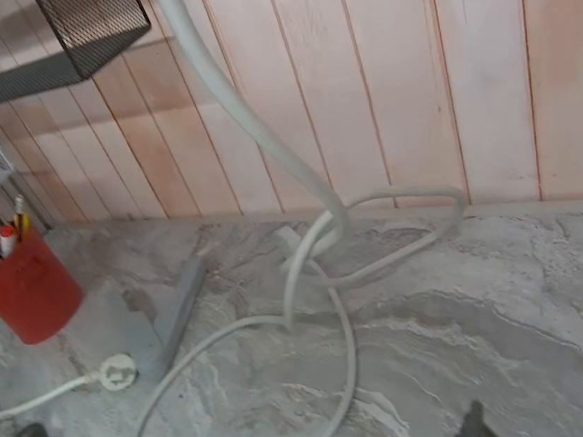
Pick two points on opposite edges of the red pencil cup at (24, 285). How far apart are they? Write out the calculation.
True span ≈ 10.9 cm
Opposite edges: (4, 259), (58, 330)
Span in pixels = sqrt((58 - 4)^2 + (330 - 259)^2) = 89 px
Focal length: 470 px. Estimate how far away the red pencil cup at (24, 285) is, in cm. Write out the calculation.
Distance = focal length * true span / span in pixels = 470 * 10.9 / 89 = 57.6 cm
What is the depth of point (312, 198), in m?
0.583
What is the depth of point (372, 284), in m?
0.455
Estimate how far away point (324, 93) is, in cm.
49.7
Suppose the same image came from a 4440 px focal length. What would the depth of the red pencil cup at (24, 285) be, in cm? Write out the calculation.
Distance = focal length * true span / span in pixels = 4440 * 10.9 / 89 = 543.8 cm
